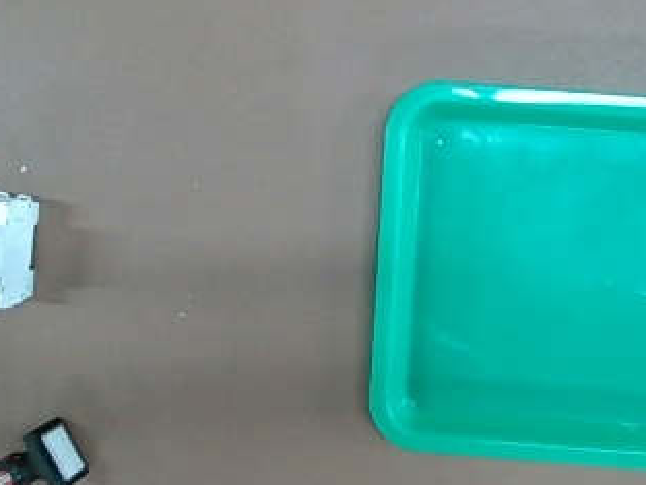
Operator: Estimate, in the real 3D scene, the distance from the surface at (463, 219) to the surface at (310, 69).
Robot: approx 15.3 centimetres
Operator: How far is the surface at (186, 263) from where the picture was taken?
Robot: Around 61.4 centimetres.
Operator: I need the actual distance from the surface at (186, 263) to the surface at (556, 79), not the on-screen one.
Robot: roughly 30.1 centimetres
Operator: What distance is the surface at (203, 320) from the camera at?
Robot: 61.7 centimetres or so.
Operator: what is distance of the surface at (611, 312) to the camera
Robot: Its depth is about 56.0 centimetres.
